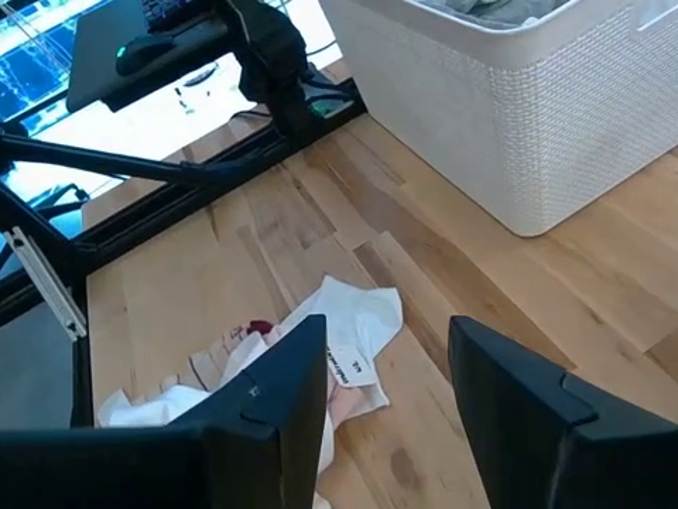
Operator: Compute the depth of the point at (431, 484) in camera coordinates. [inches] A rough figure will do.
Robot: Looks like 13 inches.
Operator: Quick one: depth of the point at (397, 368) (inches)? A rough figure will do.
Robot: 15 inches or so.
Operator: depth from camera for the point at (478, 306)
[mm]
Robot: Maybe 404 millimeters.
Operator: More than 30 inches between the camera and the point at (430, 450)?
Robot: No
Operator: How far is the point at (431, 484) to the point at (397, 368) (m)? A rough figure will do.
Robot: Approximately 0.10 meters.
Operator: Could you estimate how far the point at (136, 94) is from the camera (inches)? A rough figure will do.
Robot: Approximately 36 inches.
